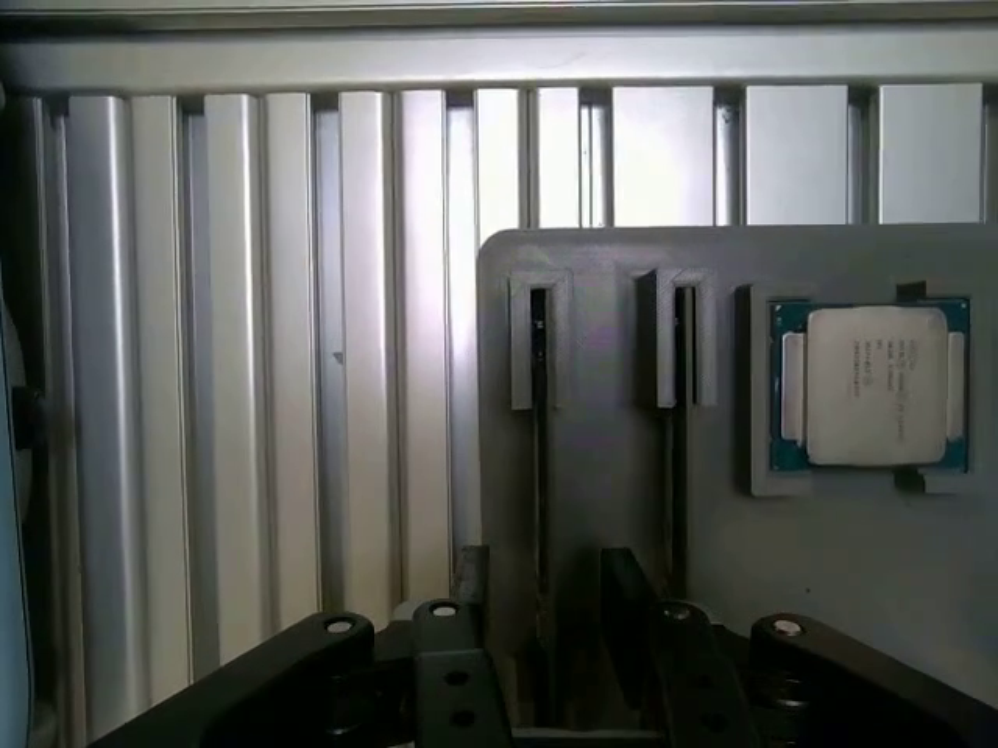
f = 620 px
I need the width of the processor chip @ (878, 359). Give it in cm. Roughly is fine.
4 centimetres.
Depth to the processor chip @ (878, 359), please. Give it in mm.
160 millimetres.
